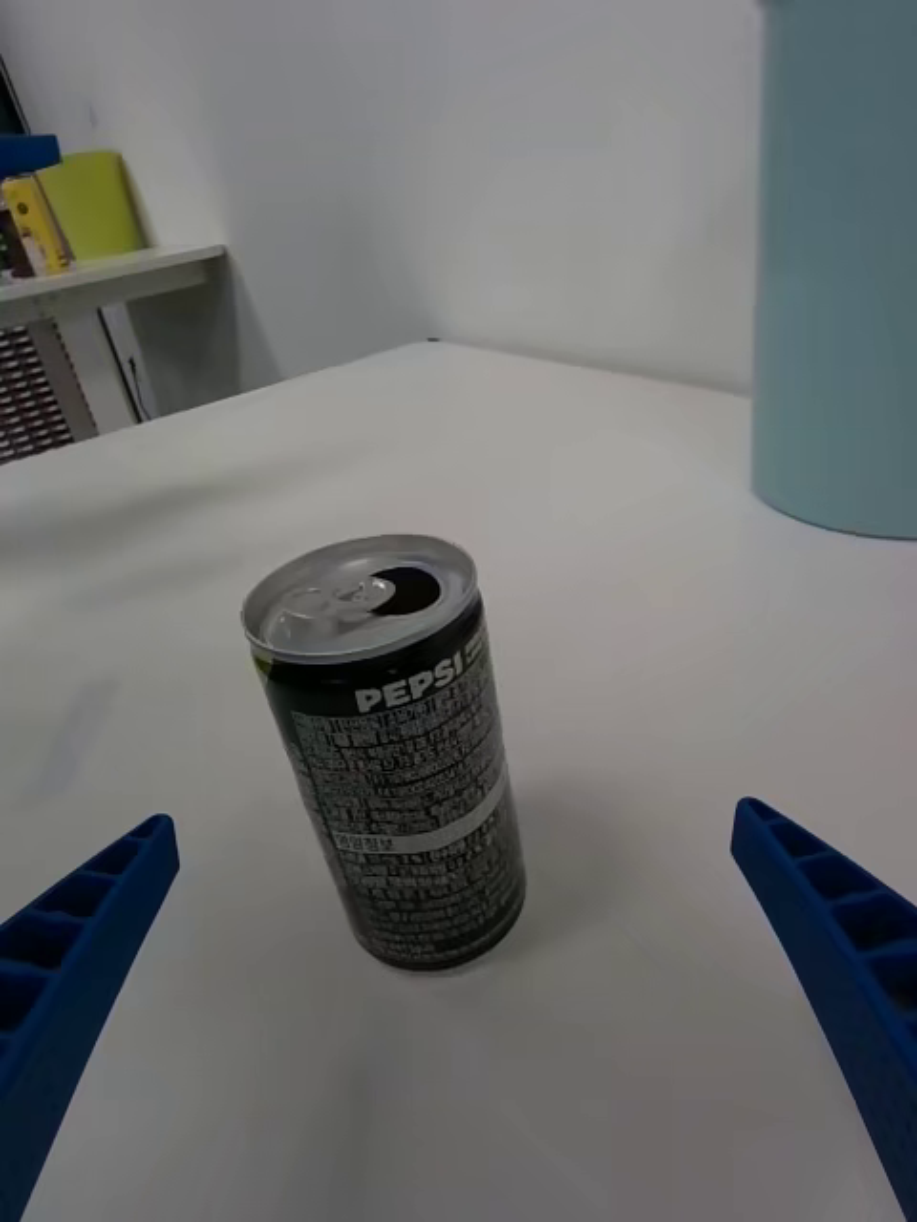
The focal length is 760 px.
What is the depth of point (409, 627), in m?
0.150
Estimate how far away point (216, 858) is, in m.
0.243
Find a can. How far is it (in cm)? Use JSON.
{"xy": [383, 694], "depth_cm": 14.7}
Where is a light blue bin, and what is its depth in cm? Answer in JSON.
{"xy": [835, 346], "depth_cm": 32.7}
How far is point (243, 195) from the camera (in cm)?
126.7
